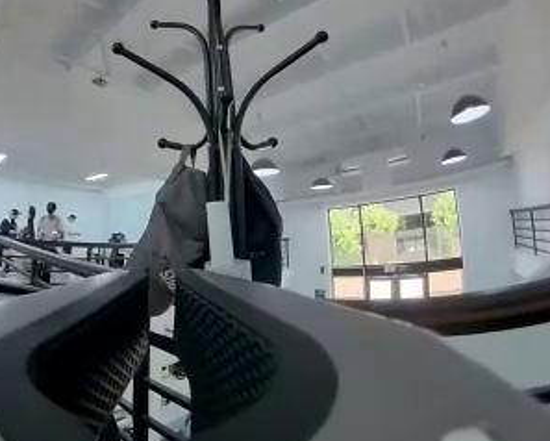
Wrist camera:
* **deeper object, point (312, 121) vs the dark garment @ (265, 234):** point (312, 121)
